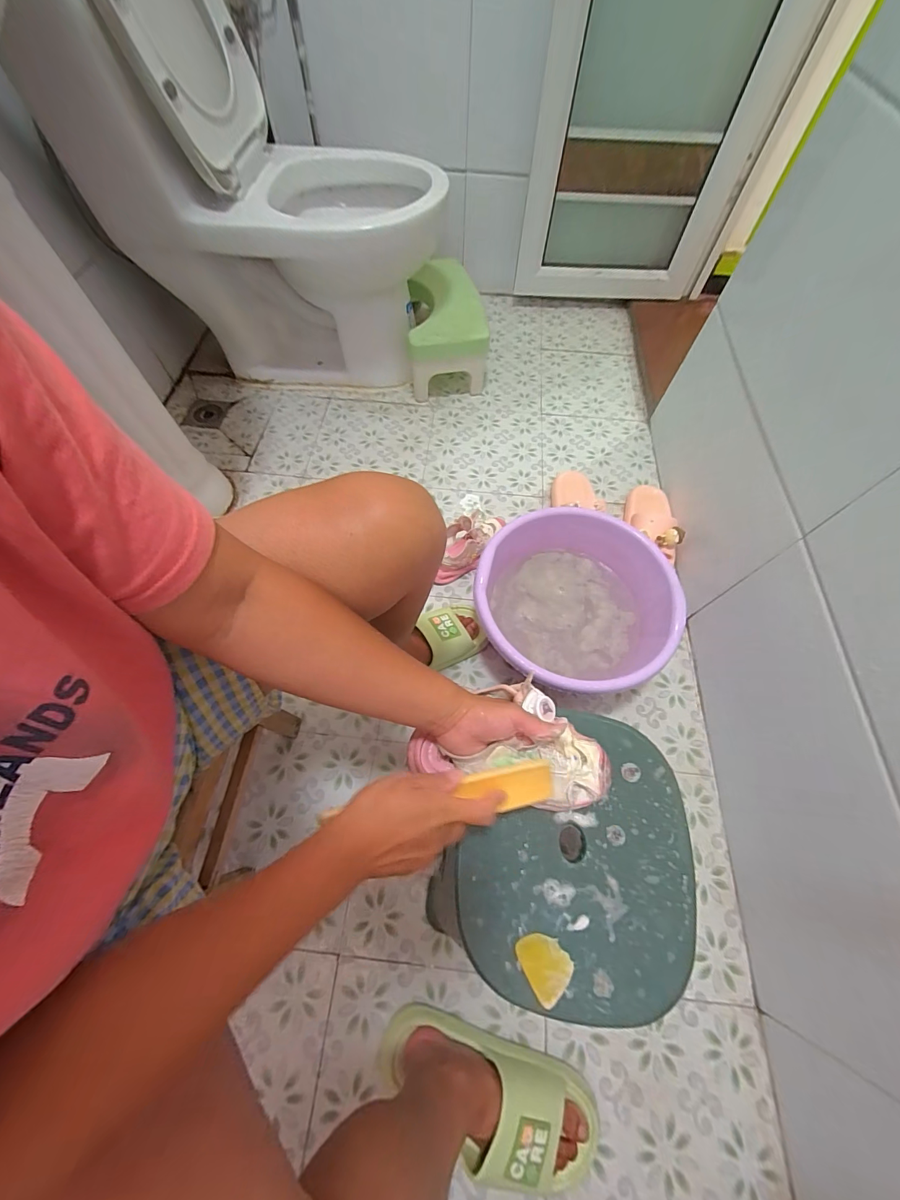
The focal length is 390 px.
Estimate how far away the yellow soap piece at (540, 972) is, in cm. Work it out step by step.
Edges: (519, 938), (555, 1006)
True size ≈ 7.1 cm
Size in pixels = √((555 − 519)² + (1006 − 938)²) = 77 px
Distance from the camera = focal length × true size / size in pixels = 390 × 7.1 / 77 = 36.0 cm
